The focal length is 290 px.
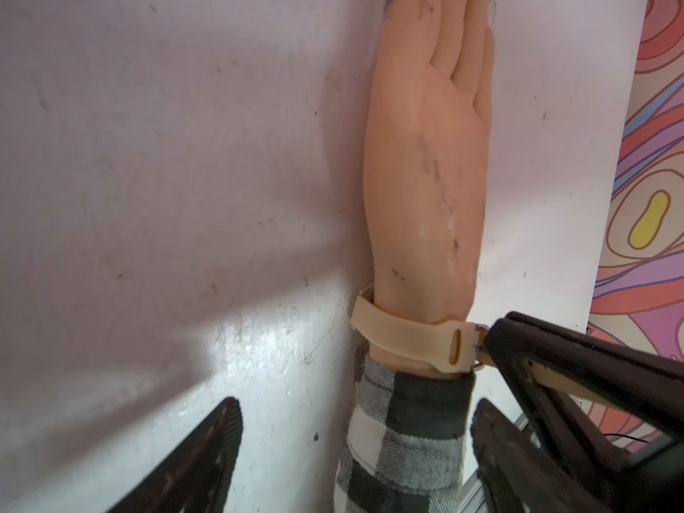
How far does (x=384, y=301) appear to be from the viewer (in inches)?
5.12

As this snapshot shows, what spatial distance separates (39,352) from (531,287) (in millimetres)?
352

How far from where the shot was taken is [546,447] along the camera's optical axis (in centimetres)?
11.8

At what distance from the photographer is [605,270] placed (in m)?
0.52

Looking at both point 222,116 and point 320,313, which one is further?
point 320,313

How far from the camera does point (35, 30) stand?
66 millimetres

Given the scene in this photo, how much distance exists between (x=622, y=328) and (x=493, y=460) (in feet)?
2.17

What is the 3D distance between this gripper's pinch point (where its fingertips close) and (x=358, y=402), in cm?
5.1

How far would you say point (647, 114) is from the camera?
455 mm

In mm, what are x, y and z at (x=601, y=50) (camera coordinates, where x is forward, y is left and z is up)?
(304, -286, 213)

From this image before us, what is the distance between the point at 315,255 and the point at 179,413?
7.3cm

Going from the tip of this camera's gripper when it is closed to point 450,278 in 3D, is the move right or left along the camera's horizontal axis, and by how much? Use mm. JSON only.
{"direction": "right", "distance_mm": 45}

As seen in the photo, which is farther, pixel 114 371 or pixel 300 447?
pixel 300 447

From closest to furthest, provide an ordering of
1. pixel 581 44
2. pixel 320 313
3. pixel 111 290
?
pixel 111 290, pixel 320 313, pixel 581 44

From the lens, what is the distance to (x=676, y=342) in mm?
471

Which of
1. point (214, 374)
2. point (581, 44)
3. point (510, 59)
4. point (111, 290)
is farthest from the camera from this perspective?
point (581, 44)

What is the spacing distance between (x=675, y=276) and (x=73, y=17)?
29.09 inches

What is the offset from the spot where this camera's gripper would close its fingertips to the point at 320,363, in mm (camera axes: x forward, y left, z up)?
(44, 13, 1)

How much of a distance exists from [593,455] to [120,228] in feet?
0.60

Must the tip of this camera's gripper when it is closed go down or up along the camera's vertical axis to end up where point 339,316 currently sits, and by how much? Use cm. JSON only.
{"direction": "up", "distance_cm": 2.2}

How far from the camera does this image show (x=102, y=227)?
81 millimetres

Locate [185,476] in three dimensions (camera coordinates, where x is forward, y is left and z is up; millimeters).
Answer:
(68, 36, -47)

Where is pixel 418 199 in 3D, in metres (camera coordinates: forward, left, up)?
(0.109, -0.030, 0.021)

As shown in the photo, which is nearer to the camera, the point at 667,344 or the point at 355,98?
the point at 355,98

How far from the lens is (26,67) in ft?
0.22

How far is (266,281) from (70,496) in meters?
0.08

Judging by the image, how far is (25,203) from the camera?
71 mm
